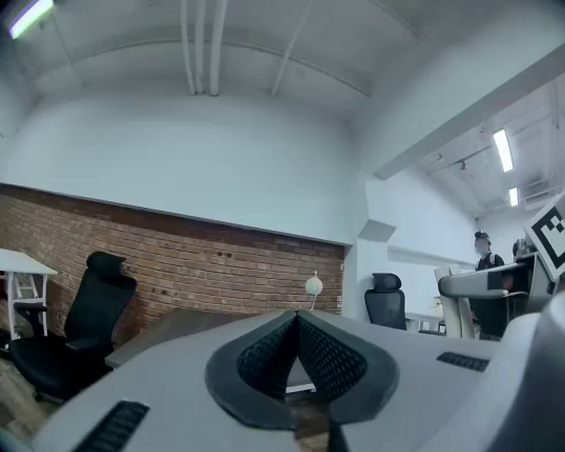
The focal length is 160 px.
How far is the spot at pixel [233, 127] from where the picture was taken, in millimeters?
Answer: 1321 millimeters
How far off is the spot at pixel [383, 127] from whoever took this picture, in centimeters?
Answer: 128.6 centimeters
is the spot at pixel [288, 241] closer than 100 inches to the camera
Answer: yes
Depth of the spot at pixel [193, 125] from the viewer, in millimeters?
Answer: 1223 millimeters
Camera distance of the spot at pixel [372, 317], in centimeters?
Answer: 98.8 centimeters
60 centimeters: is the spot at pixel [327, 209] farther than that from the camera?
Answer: yes
